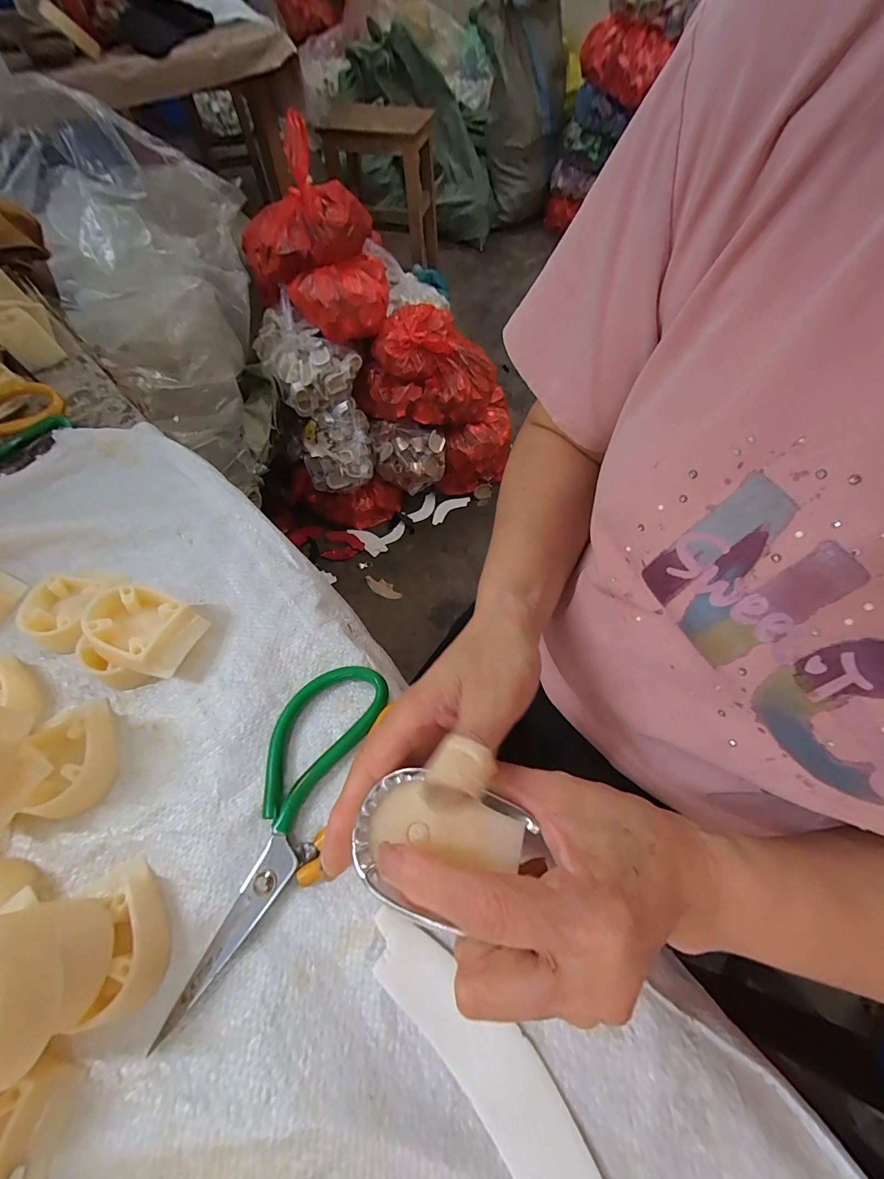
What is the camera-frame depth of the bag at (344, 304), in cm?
95.2
